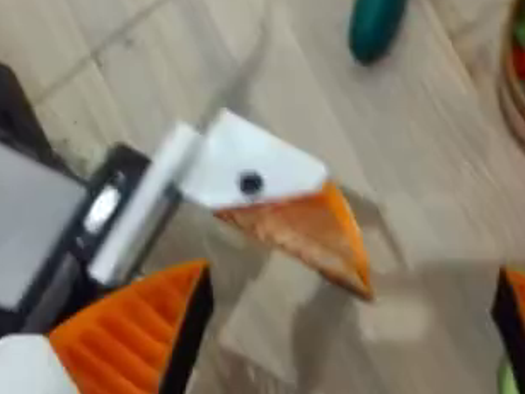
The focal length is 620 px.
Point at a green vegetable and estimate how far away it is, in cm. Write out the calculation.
Location: (375, 23)
Opposite edges: (354, 3), (402, 15)
Apparent size = √((402 - 354)² + (15 - 3)²) = 49 px
Actual size ≈ 3.2 cm
Distance = focal length × actual size / apparent size = 620 × 3.2 / 49 = 40.5 cm
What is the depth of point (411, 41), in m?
0.425
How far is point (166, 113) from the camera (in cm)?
44.9
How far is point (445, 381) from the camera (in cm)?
42.7
